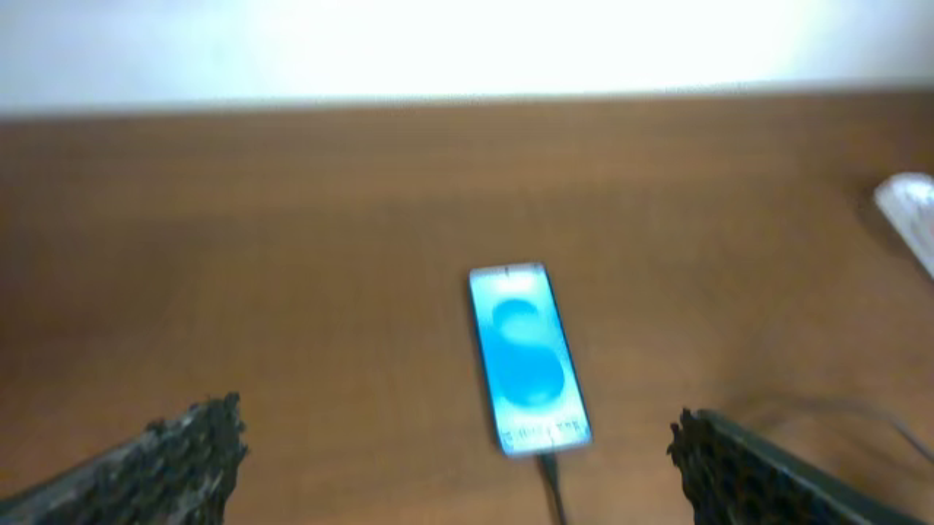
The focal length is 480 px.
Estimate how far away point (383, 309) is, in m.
0.419
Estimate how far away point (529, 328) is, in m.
0.416
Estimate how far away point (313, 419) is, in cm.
36.5
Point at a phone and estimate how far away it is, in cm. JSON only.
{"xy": [536, 400], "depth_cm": 38.4}
